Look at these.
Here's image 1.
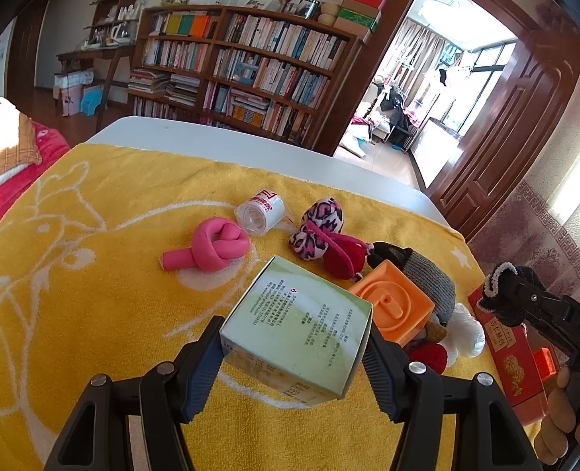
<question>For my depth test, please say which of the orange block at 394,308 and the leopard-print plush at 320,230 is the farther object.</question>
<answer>My answer is the leopard-print plush.</answer>
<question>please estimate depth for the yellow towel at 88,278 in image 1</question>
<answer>5.7 inches from the camera.</answer>
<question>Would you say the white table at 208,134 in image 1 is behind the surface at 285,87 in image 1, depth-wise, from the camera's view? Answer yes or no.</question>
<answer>No</answer>
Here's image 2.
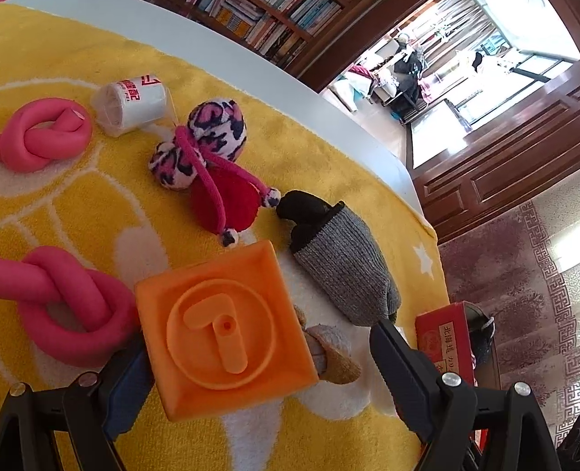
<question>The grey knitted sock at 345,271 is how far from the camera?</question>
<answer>The grey knitted sock at 345,271 sits about 7.3 inches away.</answer>
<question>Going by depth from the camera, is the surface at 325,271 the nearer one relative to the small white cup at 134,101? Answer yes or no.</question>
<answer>No</answer>
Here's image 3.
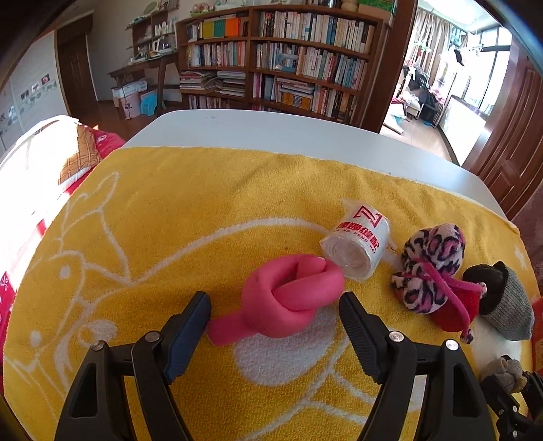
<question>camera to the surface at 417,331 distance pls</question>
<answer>The surface at 417,331 sits about 4.5 inches away.</answer>
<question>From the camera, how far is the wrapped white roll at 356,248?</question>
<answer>About 4.5 inches.</answer>
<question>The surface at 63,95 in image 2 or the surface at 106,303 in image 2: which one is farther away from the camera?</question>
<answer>My answer is the surface at 63,95 in image 2.</answer>
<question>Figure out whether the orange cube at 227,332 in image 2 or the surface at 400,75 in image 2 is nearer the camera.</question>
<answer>The closer one is the orange cube at 227,332 in image 2.</answer>
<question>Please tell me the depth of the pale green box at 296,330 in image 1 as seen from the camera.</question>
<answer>Approximately 3.4 inches.</answer>
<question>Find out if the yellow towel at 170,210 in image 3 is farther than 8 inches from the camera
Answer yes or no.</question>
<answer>No</answer>
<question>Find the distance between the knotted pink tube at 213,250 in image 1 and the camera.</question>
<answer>Close to 7.2 inches.</answer>
